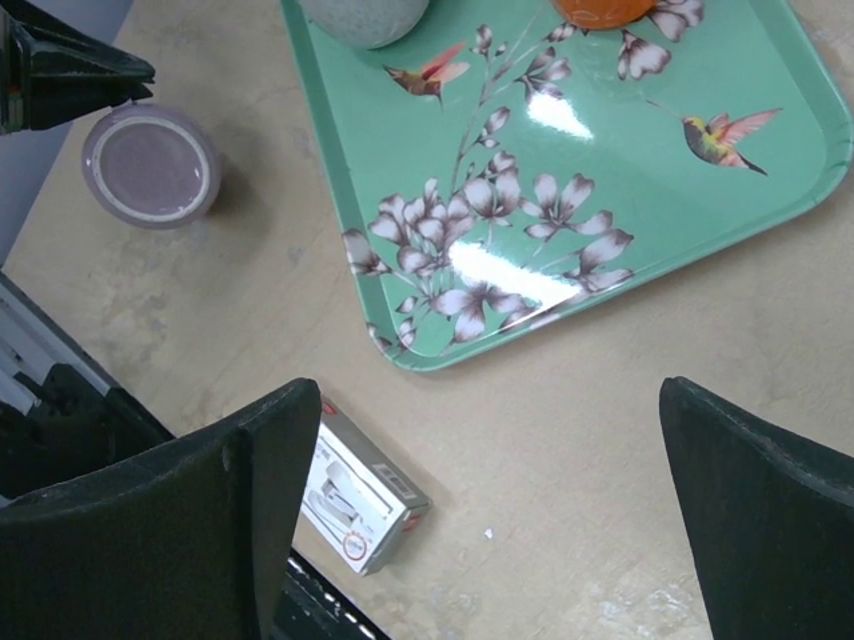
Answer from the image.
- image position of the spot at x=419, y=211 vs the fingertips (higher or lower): Higher
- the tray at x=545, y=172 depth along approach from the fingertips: 23 cm
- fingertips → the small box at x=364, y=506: 24 cm
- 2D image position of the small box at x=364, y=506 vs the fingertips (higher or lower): Lower
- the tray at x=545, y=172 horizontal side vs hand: Right
